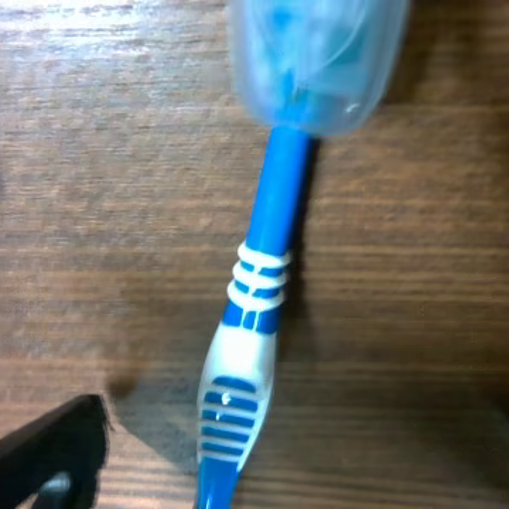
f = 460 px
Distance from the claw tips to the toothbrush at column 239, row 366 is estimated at 2.5 centimetres.
